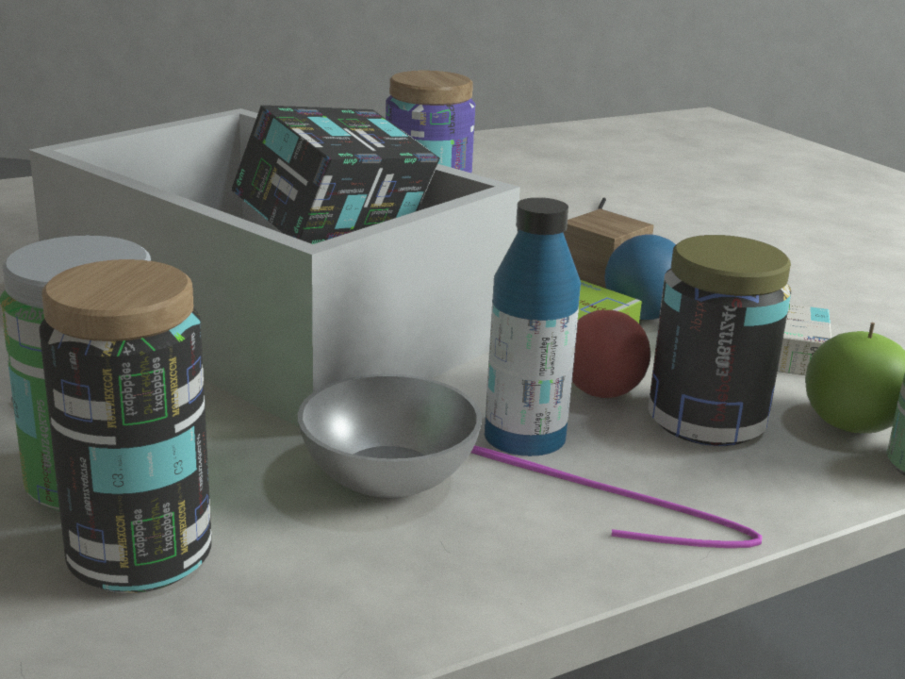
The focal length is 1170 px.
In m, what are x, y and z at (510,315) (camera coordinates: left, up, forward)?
(-0.034, 0.014, 0.685)

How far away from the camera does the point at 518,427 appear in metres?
0.711

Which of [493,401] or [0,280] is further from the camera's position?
[0,280]

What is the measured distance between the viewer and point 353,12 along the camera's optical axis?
3.326 m

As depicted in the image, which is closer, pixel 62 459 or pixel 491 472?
pixel 62 459

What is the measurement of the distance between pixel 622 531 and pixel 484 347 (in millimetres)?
241

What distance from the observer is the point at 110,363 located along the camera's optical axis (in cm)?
52.0

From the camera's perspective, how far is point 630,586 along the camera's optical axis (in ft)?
1.975

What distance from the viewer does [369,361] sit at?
752 mm

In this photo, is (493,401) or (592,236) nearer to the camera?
(493,401)

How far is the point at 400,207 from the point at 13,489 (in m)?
0.328

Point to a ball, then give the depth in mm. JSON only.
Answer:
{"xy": [641, 271], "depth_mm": 882}

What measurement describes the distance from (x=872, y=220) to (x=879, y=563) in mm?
855

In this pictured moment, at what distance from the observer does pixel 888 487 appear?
703 mm

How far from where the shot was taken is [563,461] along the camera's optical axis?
0.715 metres

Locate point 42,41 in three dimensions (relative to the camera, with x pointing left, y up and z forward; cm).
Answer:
(122.5, 89.2, 349.3)

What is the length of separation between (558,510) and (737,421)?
0.463ft

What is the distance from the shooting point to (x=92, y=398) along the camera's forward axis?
527 mm
